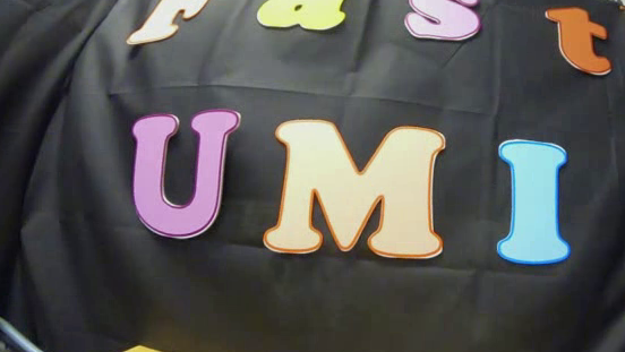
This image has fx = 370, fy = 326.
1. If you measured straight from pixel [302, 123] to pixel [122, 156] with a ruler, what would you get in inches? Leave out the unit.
18.5
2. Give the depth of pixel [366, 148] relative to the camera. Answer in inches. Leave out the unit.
30.5
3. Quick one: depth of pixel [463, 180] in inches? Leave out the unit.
28.4
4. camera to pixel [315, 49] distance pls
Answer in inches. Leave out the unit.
34.2
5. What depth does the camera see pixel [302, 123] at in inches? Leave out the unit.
31.7
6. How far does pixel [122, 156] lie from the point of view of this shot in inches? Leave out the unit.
33.0
